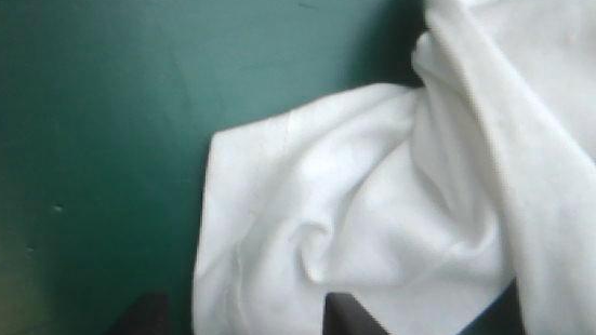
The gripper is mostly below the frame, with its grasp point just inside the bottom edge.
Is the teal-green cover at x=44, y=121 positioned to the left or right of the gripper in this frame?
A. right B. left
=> B. left
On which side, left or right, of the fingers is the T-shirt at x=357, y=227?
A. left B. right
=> B. right
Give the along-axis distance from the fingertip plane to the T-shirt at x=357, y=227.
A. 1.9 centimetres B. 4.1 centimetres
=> A. 1.9 centimetres
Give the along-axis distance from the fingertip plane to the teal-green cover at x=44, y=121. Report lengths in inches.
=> 1.2 inches
